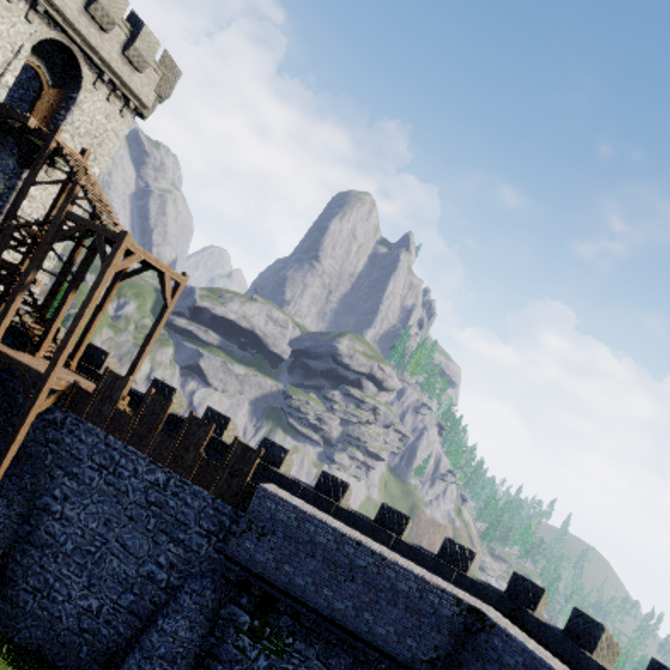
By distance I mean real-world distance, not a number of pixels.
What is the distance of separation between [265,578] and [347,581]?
2.74m

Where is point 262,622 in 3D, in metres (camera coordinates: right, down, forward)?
(-2.38, 9.63, 17.37)

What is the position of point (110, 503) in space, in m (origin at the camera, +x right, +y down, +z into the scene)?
(-8.06, 6.25, 20.17)

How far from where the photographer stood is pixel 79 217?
22445mm

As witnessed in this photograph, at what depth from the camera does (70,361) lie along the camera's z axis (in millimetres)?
25472

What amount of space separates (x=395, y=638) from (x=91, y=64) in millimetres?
29470

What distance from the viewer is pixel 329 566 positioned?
16798 millimetres

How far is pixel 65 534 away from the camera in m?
20.3

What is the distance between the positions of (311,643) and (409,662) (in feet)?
10.9

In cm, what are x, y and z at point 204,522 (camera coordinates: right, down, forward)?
(-449, 664, 1895)

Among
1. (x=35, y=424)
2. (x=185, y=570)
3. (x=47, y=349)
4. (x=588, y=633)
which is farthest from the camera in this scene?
(x=47, y=349)

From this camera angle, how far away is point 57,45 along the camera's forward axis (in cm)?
2923

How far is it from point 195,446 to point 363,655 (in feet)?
30.0

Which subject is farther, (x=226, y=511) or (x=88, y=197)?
(x=88, y=197)

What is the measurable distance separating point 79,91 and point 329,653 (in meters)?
28.1

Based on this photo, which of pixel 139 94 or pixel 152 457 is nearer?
pixel 152 457

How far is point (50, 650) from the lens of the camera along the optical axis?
1924cm

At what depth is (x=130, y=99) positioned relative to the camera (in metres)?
32.0

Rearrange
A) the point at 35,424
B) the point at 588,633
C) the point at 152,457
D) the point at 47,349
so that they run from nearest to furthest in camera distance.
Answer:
the point at 588,633
the point at 152,457
the point at 35,424
the point at 47,349

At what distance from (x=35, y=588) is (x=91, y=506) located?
3598mm

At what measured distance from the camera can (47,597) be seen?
19.8m

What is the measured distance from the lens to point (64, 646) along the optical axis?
1913 cm

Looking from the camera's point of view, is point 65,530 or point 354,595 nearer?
point 354,595
